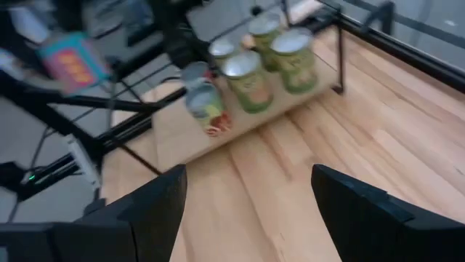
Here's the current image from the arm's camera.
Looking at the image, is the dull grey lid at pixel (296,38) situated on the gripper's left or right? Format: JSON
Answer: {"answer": "right"}
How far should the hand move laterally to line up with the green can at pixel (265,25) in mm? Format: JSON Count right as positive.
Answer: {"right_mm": 58}
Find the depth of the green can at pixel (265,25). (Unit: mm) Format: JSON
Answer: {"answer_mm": 465}
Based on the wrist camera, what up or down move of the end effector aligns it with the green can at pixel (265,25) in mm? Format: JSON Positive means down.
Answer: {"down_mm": -92}
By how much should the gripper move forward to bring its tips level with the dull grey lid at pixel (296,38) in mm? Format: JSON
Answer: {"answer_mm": 336}
